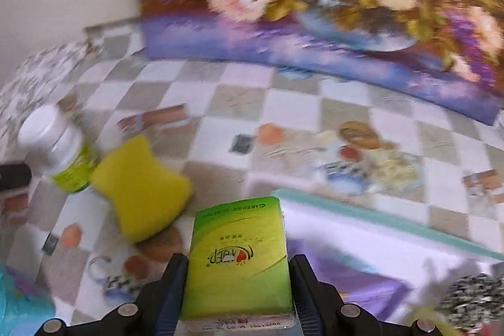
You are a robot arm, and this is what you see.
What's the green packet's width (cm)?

4.2cm

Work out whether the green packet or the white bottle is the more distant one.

the white bottle

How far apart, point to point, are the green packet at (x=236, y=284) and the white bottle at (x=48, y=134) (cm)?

20.3cm

